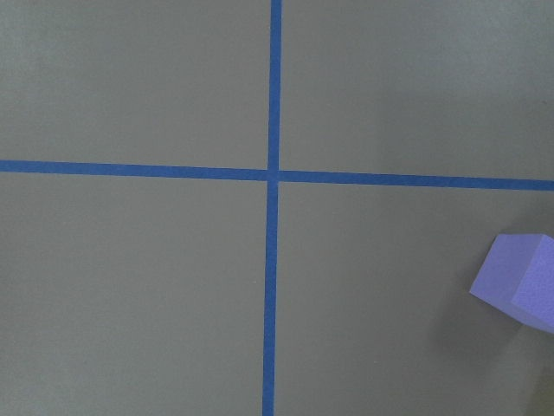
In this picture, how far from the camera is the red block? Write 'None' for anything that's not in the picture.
None
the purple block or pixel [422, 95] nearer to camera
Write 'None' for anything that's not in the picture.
The purple block is closer.
